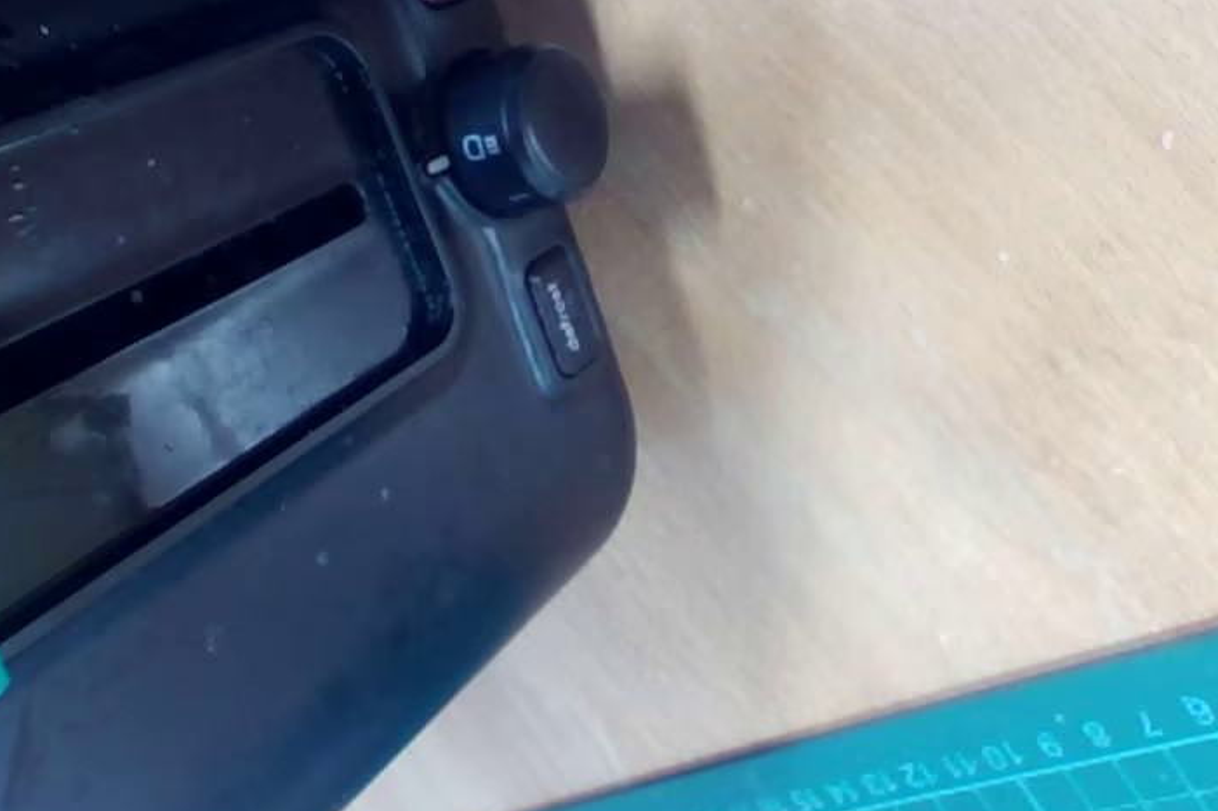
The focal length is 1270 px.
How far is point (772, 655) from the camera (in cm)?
37.3
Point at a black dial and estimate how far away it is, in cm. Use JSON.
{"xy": [525, 105], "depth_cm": 26.1}
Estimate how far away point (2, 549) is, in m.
0.183
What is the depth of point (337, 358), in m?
0.239
